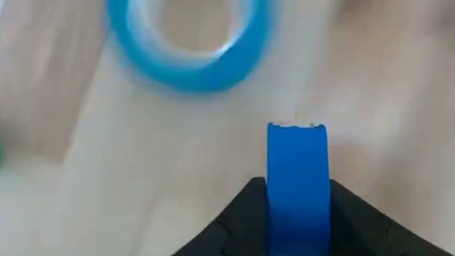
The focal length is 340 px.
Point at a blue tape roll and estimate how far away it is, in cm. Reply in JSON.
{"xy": [299, 181], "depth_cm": 8.7}
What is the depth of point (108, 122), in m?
0.150
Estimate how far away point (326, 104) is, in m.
0.154
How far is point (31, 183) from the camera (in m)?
0.149
